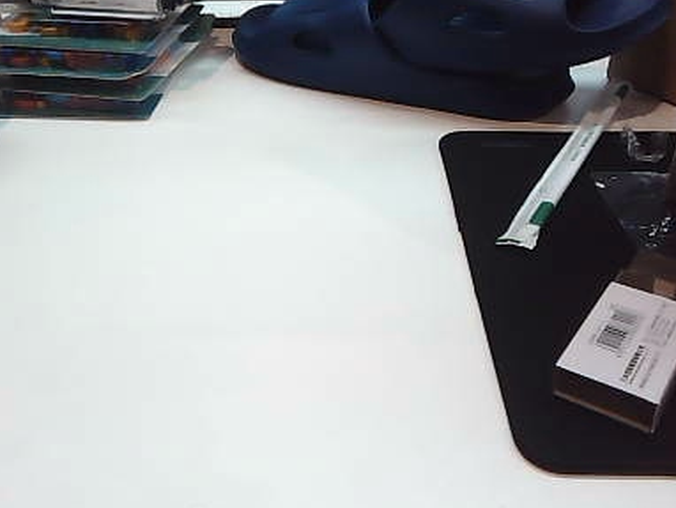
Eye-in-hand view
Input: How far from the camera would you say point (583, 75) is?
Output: 62.9cm.
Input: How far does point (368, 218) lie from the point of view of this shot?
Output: 44.9cm.
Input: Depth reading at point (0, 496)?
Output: 28.2cm.
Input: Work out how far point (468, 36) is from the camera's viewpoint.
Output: 53.7cm.
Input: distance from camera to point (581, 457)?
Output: 30.1cm.
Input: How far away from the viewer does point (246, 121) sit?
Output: 55.9cm.
